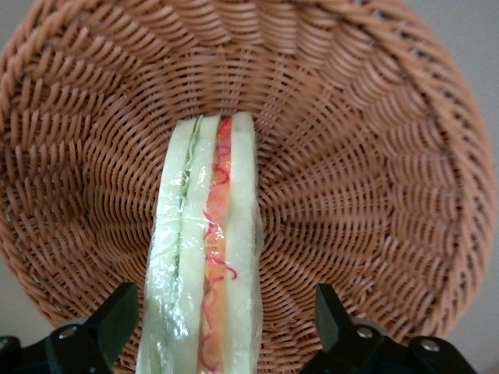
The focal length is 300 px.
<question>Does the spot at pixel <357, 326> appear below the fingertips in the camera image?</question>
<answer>Yes.</answer>
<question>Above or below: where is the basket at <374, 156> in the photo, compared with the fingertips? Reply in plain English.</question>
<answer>In the photo, the basket at <374, 156> is above the fingertips.</answer>
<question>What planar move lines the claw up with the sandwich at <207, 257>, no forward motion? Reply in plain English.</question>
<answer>Adjust 9 mm left and 26 mm up.</answer>
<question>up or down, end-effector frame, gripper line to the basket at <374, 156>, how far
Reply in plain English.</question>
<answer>Estimate: 69 mm up.</answer>
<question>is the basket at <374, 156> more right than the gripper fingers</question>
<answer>yes</answer>
